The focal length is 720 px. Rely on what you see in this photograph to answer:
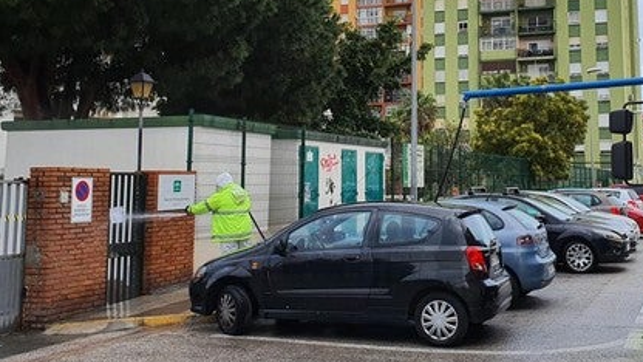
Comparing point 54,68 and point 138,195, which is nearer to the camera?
point 138,195

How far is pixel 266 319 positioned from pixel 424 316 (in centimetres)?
223

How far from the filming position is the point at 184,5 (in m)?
16.2

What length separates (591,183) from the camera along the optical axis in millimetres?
49188

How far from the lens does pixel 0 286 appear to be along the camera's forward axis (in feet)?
29.4

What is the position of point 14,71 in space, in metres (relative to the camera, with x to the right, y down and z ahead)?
(-7.42, -2.66, 18.01)

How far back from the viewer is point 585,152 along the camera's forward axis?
244 feet

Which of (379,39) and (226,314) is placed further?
(379,39)

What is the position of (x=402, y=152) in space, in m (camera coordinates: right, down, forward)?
(2.43, -0.85, 21.41)

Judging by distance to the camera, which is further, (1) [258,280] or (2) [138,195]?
(2) [138,195]

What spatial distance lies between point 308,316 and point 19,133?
964 cm

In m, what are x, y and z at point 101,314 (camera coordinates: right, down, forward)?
(-2.83, 1.72, 9.66)

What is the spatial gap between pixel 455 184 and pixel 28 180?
18.0 meters

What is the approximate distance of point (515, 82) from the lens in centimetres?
4869

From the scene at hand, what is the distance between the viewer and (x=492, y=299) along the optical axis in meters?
7.42

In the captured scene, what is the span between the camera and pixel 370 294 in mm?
7746

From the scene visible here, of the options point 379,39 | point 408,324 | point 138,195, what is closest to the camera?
point 408,324

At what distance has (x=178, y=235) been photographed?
11611 millimetres

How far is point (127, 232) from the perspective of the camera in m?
10.8

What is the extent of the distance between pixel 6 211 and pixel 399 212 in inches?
187

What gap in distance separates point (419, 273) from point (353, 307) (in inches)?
33.7

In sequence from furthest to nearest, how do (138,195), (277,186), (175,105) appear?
1. (175,105)
2. (277,186)
3. (138,195)

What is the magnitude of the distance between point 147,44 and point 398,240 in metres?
12.1
